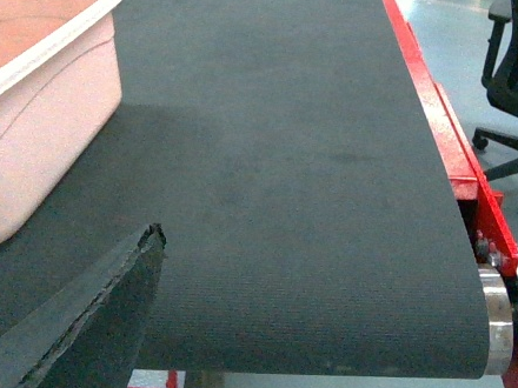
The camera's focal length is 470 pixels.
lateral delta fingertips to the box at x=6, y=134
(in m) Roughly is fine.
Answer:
0.24 left
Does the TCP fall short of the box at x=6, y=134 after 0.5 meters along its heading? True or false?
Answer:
False.
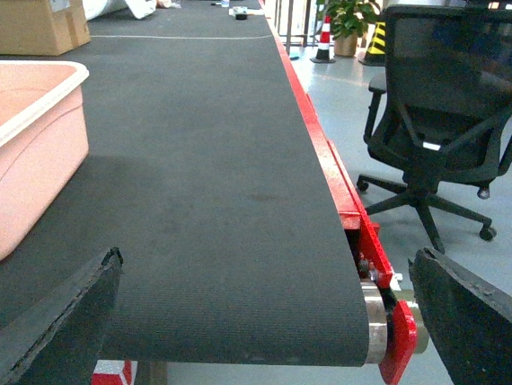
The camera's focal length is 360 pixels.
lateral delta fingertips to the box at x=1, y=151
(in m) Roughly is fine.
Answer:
0.24 left
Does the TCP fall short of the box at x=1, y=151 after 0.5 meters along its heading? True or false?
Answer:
False.
